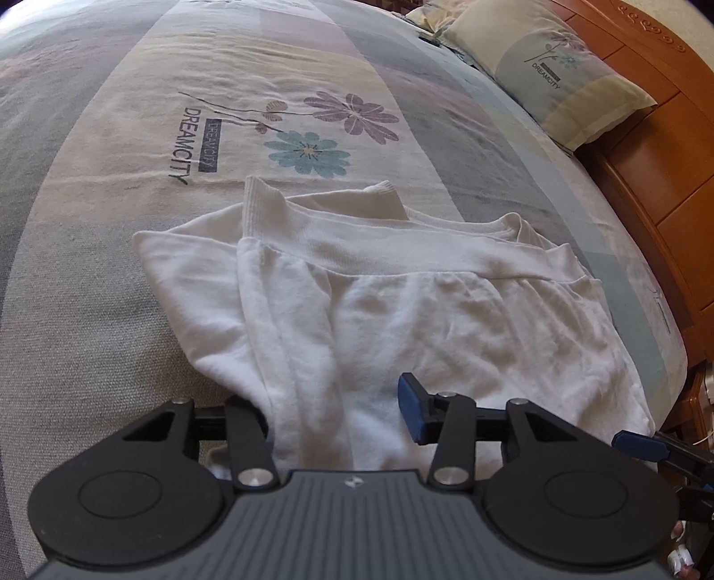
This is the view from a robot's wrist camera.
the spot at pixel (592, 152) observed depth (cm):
70.5
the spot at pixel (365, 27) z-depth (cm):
59.3
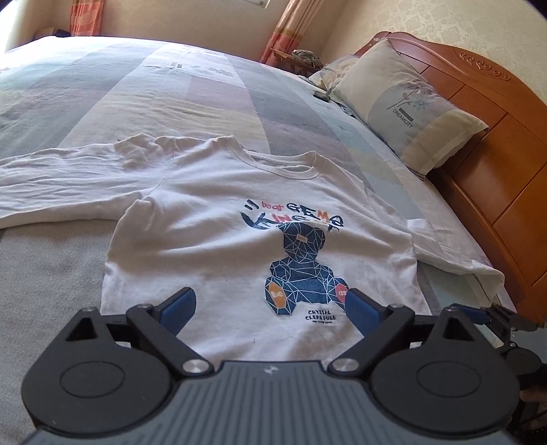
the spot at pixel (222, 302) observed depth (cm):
21.5
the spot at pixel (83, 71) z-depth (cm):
43.1
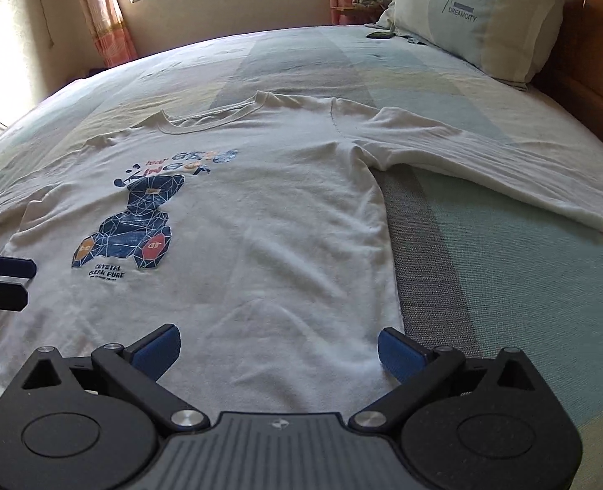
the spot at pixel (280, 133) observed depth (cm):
32.6
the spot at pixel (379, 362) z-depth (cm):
14.7
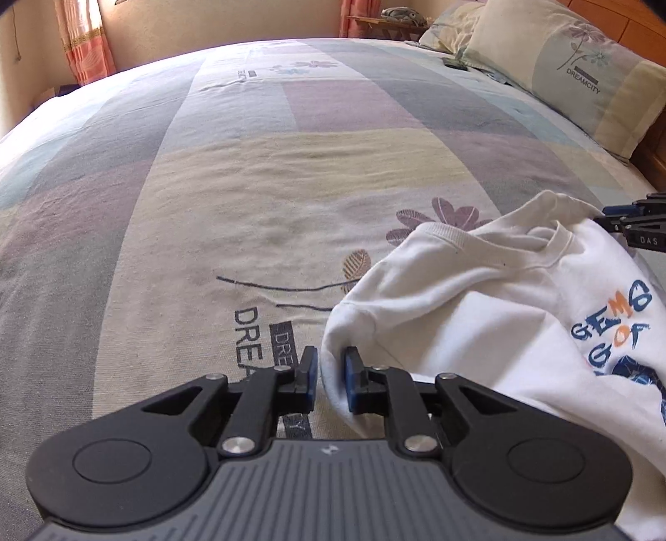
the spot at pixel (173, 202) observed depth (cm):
24.8
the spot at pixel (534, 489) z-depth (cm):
4.0
